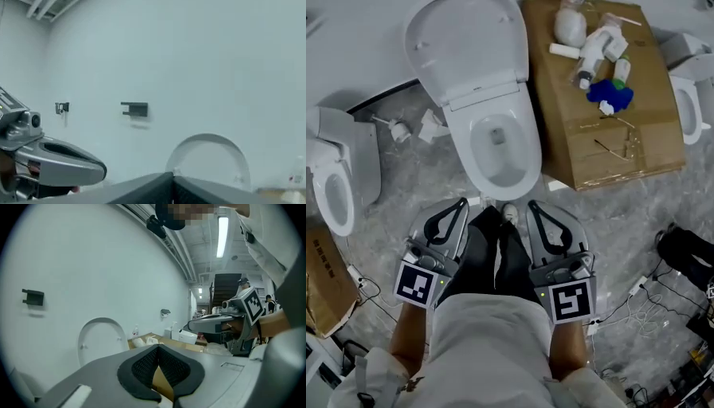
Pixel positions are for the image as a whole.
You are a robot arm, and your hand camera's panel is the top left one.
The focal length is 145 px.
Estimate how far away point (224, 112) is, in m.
0.757
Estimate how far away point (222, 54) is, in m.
0.776
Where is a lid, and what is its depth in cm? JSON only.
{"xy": [209, 154], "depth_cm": 56.0}
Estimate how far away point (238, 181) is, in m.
0.493
